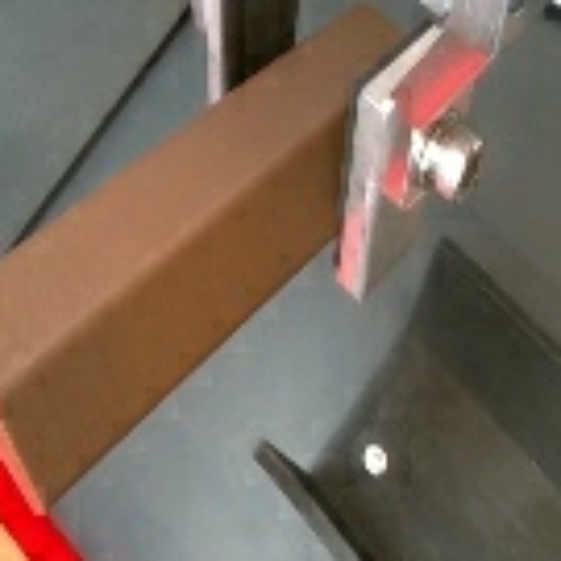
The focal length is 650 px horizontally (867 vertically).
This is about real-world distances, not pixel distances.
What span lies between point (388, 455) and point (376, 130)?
0.20 metres

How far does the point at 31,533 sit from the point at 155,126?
188 mm

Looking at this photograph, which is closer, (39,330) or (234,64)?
(39,330)

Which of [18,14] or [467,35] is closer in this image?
[467,35]

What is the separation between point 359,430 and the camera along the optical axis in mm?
305

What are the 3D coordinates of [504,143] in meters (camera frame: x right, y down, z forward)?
(0.112, -0.051, 0.329)

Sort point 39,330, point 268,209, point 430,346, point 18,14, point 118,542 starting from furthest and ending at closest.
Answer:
1. point 18,14
2. point 118,542
3. point 430,346
4. point 268,209
5. point 39,330

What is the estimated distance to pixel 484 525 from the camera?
278 millimetres

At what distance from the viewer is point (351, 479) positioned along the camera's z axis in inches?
11.78

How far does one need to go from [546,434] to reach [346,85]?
0.18m

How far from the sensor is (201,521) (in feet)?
1.05

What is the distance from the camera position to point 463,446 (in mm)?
289

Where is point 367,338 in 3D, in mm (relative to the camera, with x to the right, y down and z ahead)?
(43, 22, 322)

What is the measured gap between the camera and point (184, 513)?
325mm

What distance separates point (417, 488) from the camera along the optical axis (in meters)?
0.29

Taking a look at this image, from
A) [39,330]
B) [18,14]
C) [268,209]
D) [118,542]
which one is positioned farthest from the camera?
[18,14]

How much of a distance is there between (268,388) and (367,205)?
209mm

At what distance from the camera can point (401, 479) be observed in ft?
0.96

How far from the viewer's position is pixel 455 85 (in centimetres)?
11.9

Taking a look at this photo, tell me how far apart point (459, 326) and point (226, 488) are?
128 millimetres

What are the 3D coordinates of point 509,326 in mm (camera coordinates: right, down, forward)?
(95, 14, 271)

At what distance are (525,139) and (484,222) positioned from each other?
0.04 metres

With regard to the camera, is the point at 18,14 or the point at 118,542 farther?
the point at 18,14
